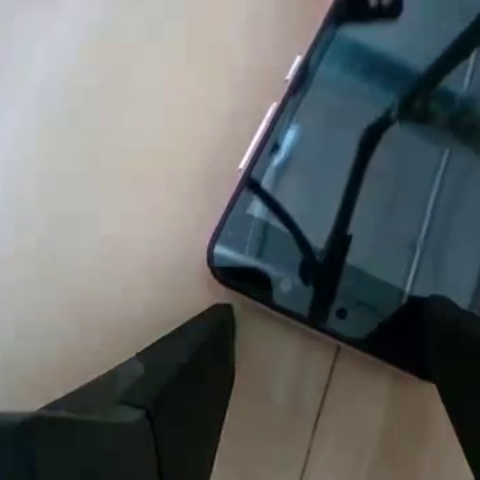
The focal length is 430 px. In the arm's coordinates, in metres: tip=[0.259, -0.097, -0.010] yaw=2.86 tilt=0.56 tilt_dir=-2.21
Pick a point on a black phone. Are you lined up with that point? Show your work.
Black phone: at (364, 226)
Where the gripper would land: (335, 319)
Gap right in the picture ≈ 0.007 m
Gap up in the picture ≈ 0.024 m
Picture right, in the arm's axes = (cos(yaw), sin(yaw)) = (cos(2.86), sin(2.86)) = (-0.961, 0.278)
Picture up, in the arm's axes = (-sin(yaw), cos(yaw)) = (-0.278, -0.961)
Move = gap right × picture right + gap up × picture up = 0.007 × (-0.961, 0.278) + 0.024 × (-0.278, -0.961) = (-0.013, -0.021) m
Goal = tip + move = (0.259, -0.097) + (-0.013, -0.021) = (0.246, -0.118) m
Distance to move = √((-0.013)² + (-0.021)²) = 0.025 m
Lined up (within 0.02 m)? 0.025 ≥ 0.02, so no
